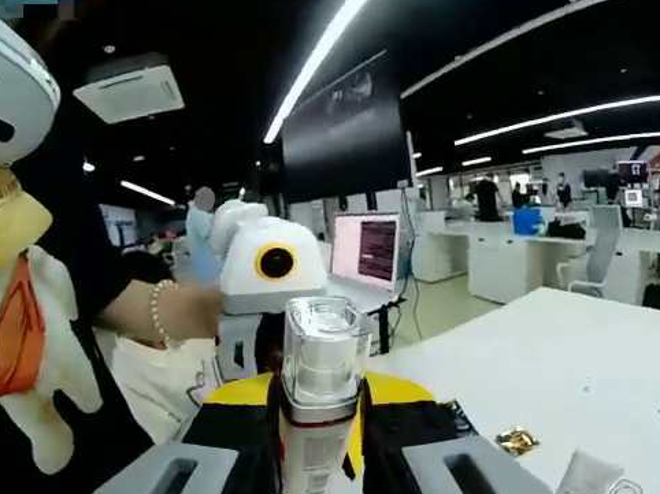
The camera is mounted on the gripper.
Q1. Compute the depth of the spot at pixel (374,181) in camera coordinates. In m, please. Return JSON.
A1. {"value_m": 0.70}

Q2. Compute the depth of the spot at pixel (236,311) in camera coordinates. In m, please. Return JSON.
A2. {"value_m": 0.20}

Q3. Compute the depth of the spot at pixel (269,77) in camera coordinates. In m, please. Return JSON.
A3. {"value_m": 2.67}

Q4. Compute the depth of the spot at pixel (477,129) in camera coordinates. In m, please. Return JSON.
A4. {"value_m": 4.68}

